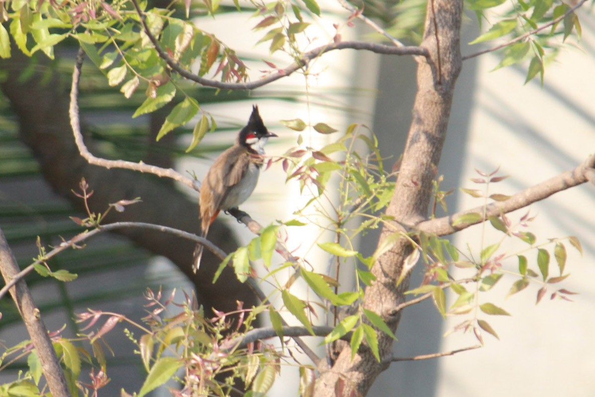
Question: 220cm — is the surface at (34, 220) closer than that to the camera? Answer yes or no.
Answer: Yes

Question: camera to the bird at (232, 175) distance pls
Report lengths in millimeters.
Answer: Approximately 1099mm

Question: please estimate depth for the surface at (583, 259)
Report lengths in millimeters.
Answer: Approximately 1155mm

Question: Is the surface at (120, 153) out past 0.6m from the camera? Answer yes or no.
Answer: Yes

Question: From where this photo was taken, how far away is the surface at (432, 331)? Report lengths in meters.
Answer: Approximately 1.224m

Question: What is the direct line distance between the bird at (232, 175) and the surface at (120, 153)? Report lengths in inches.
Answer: Approximately 8.7in

